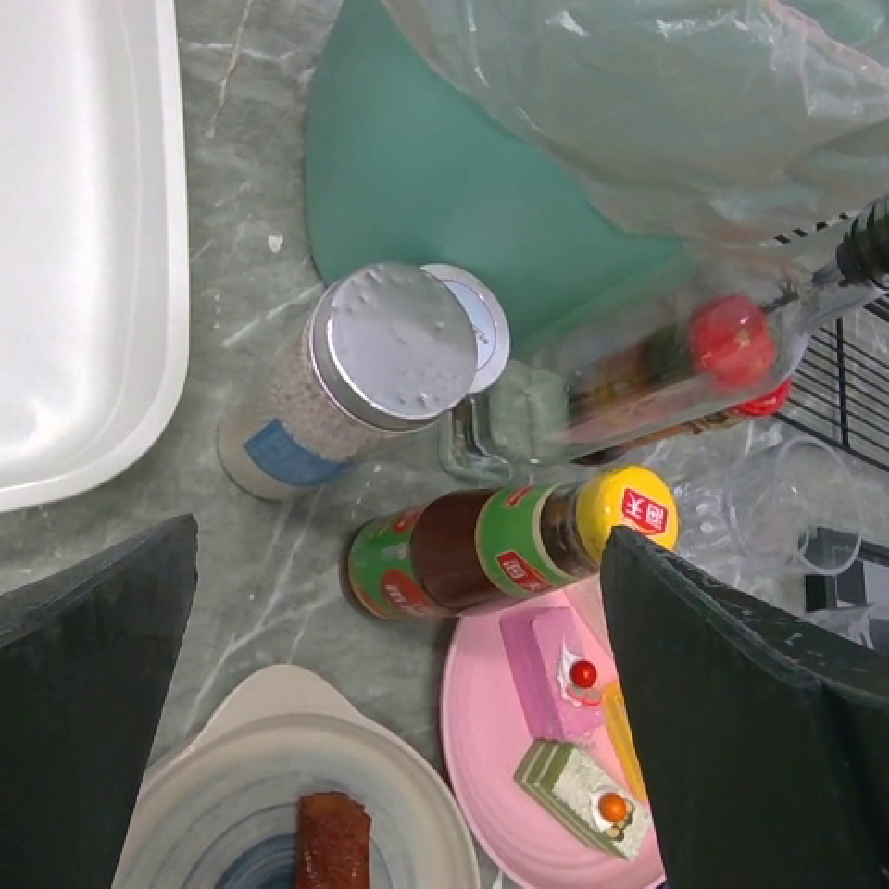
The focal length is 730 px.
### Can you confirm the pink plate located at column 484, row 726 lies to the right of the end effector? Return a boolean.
true

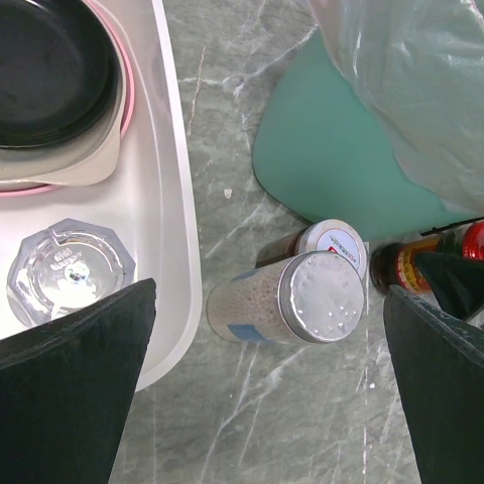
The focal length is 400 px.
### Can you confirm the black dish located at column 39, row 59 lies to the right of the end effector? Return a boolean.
false

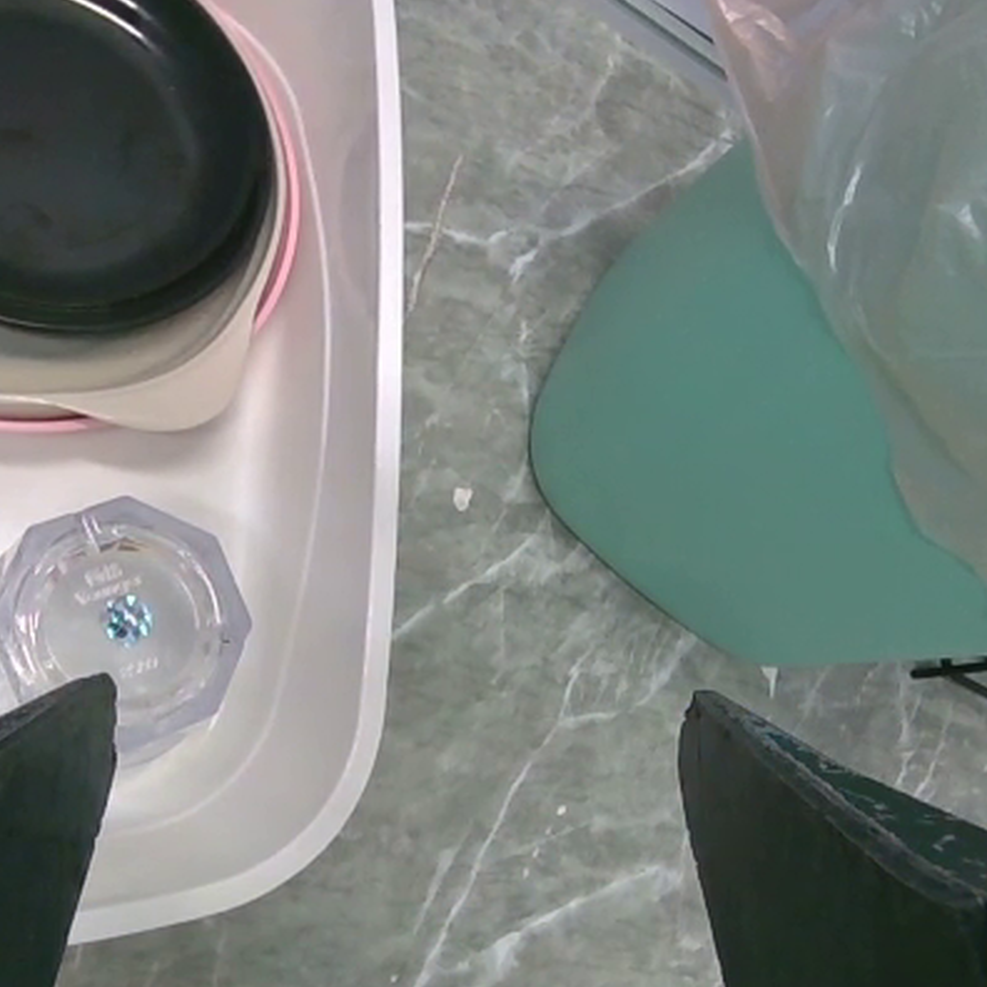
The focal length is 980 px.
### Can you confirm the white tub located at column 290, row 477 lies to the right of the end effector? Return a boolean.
false

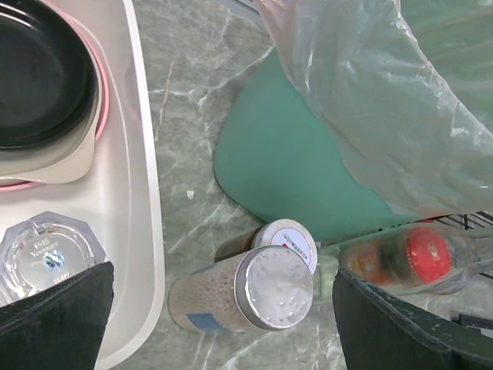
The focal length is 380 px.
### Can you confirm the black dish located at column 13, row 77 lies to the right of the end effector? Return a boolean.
false

